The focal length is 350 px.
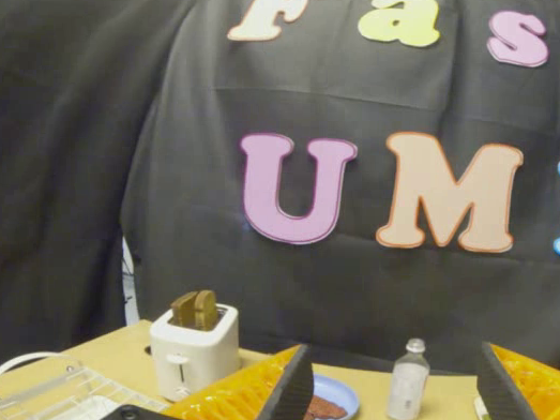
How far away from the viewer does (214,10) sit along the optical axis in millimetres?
1071

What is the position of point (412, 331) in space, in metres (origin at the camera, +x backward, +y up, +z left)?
(-0.792, -0.358, -0.316)

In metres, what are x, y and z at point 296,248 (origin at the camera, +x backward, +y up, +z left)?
(-0.902, -0.111, -0.039)

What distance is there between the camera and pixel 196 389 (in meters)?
0.500

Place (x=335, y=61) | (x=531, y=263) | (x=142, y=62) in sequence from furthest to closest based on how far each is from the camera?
(x=142, y=62)
(x=335, y=61)
(x=531, y=263)

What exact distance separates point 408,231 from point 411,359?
408 millimetres

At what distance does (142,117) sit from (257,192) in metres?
0.534

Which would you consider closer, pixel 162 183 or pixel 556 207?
pixel 556 207

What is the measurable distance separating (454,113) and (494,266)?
1.580 feet

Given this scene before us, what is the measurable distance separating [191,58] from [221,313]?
2.981 feet

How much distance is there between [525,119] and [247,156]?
0.778 meters

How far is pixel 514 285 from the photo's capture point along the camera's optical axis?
71.3cm

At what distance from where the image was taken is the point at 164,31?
1.069 m

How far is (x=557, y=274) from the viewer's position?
672 mm

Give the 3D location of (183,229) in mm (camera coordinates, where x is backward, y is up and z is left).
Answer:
(-1004, -63, 287)

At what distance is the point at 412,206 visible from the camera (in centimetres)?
82.0

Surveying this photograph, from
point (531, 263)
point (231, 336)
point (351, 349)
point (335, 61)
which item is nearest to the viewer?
point (231, 336)

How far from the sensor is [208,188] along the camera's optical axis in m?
0.990

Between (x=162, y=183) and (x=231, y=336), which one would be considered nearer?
(x=231, y=336)

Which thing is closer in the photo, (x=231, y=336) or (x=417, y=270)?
(x=231, y=336)

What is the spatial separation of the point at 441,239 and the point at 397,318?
0.258 m

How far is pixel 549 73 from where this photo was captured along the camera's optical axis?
73.2 centimetres

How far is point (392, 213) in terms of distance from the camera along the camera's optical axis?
0.834 m
